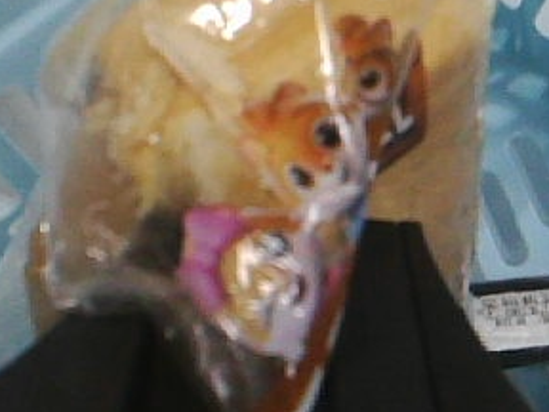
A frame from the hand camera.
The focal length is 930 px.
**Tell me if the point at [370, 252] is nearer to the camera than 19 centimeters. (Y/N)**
Y.

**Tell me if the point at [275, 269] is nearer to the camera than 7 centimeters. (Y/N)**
N.

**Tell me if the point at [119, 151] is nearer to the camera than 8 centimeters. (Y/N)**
N.

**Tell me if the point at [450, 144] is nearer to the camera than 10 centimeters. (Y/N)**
N.

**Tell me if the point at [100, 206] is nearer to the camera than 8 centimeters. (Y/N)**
N.

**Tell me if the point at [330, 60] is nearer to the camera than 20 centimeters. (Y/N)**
Y.

